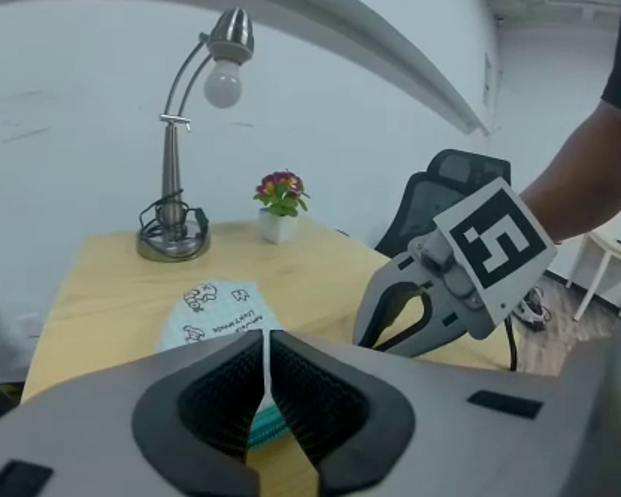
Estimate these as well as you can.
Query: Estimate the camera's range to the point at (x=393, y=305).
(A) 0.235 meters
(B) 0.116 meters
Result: (A)
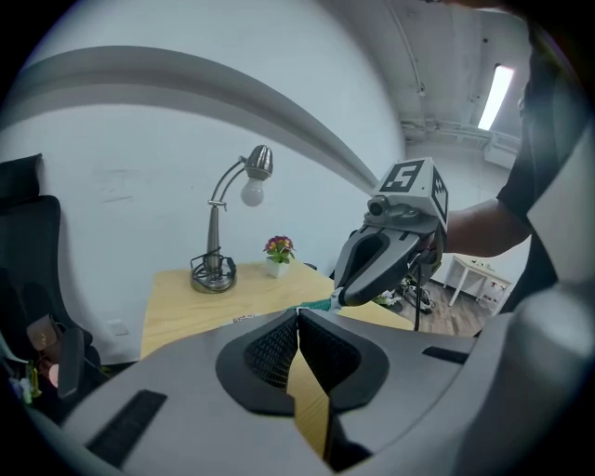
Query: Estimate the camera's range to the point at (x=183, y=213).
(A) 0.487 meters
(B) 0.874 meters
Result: (A)
